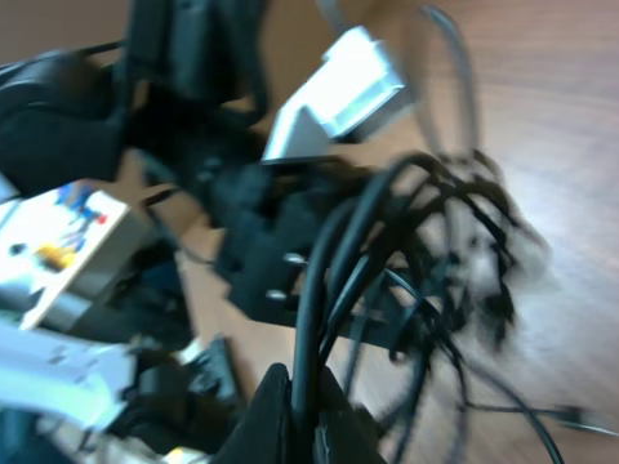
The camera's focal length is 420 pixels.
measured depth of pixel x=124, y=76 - 21.9 cm.
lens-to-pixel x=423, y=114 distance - 56.2 cm.
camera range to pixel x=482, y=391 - 33.6 cm.
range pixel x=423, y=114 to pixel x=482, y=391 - 36.5 cm.
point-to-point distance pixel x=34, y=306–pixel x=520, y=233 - 233.3 cm.
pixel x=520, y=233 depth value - 38.3 cm.
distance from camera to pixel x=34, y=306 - 206.4 cm.
